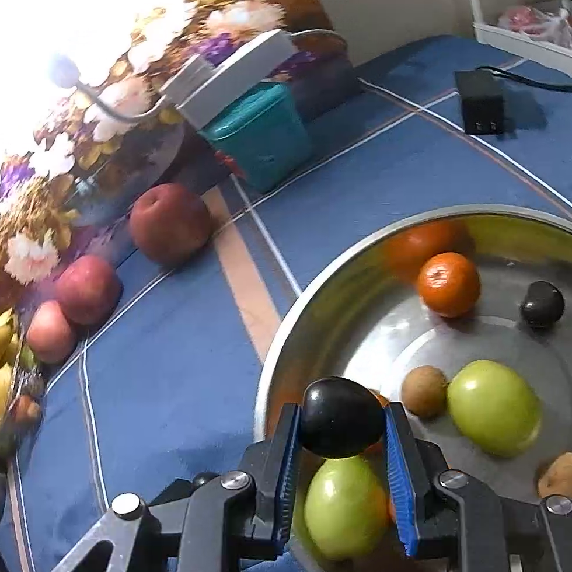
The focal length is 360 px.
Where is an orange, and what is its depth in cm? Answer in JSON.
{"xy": [447, 285], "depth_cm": 18.8}
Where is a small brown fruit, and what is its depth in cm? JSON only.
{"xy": [424, 390], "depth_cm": 17.4}
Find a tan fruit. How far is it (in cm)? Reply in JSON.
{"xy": [564, 475], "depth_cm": 13.2}
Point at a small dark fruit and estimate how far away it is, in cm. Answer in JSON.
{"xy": [543, 303], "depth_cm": 17.4}
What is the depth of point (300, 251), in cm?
27.3
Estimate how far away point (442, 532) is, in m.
0.07
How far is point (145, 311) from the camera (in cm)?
31.0
